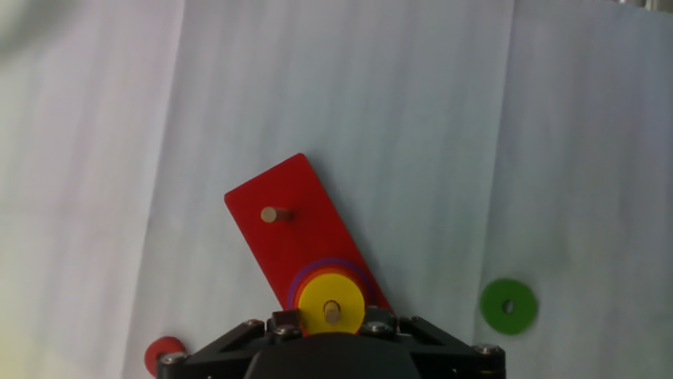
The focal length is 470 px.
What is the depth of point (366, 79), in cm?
31.7
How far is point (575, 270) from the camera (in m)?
0.306
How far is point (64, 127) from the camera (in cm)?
31.4
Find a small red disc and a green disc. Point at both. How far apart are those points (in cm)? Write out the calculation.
Small red disc: pixel (171, 343), depth: about 29.8 cm
Green disc: pixel (508, 304), depth: about 30.2 cm
Offset in the image plane: about 21.3 cm
Depth offset = 30.2 - 29.8 = 0.4 cm
Straight-line distance = sqrt(offset in the image plane^2 + depth offset^2) = sqrt(21.3^2 + 0.4^2) = 21.3 cm
